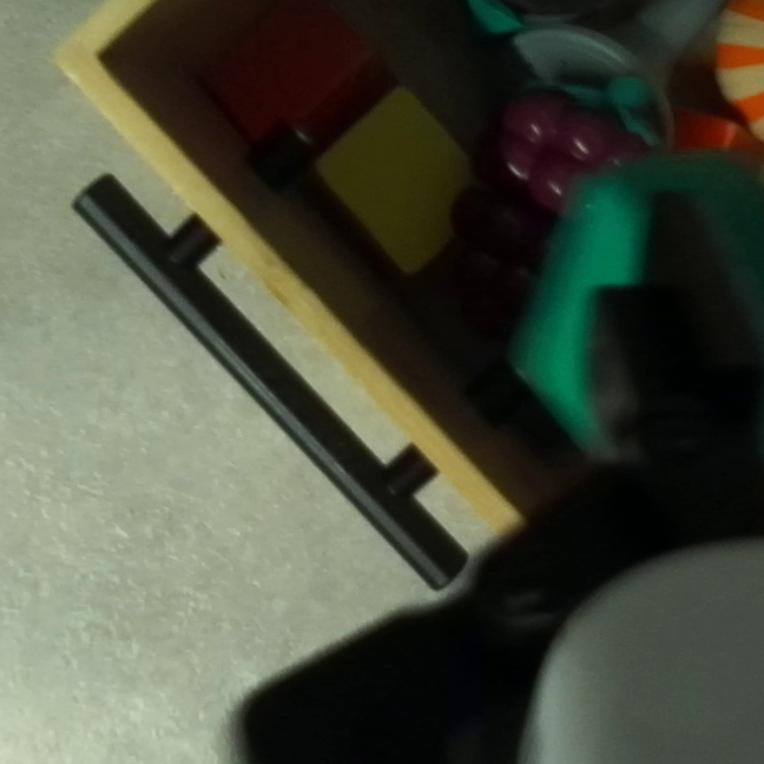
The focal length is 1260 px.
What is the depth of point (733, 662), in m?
0.07
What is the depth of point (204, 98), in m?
0.31
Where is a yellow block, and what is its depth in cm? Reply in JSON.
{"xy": [396, 170], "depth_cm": 34.3}
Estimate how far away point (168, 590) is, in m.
0.38
